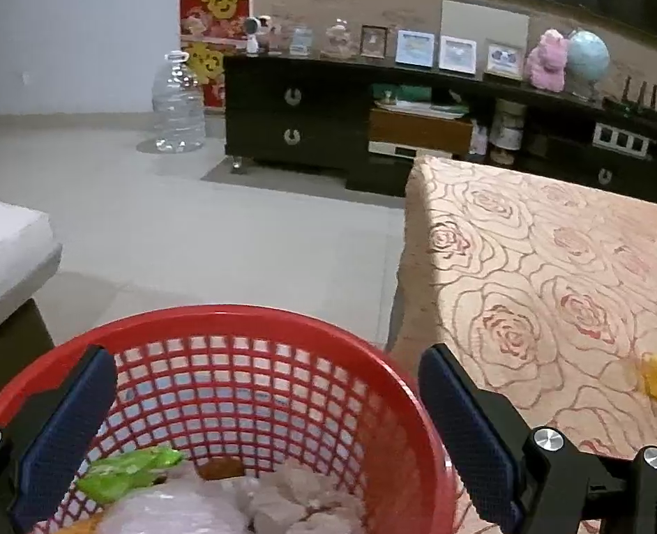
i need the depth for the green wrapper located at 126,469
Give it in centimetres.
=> 19.3 centimetres.
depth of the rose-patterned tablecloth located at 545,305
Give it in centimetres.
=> 36.2 centimetres.
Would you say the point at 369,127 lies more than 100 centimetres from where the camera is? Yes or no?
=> Yes.
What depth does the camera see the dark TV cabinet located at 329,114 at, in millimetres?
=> 1366 millimetres.
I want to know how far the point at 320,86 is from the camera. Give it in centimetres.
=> 131.5 centimetres.
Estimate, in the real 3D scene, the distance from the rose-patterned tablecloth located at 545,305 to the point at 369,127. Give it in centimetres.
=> 115.1 centimetres.
